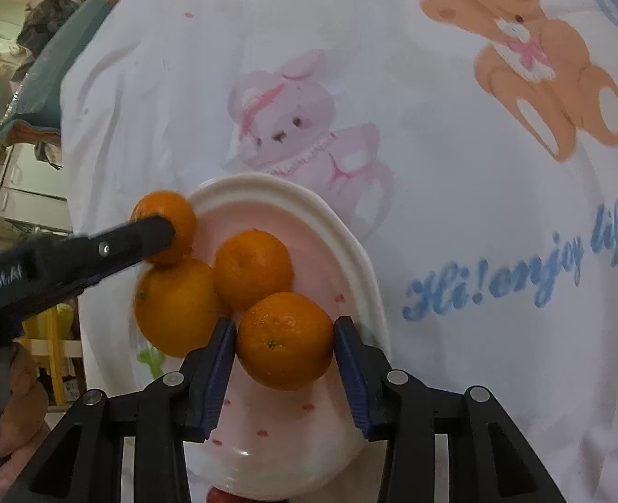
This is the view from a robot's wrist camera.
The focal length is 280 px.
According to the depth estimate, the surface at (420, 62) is 5 in from the camera.
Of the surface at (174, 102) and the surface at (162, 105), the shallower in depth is the surface at (174, 102).
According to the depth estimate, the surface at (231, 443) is 6 in from the camera.
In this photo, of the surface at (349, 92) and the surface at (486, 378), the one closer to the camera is the surface at (486, 378).
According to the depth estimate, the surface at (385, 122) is 5 in from the camera.
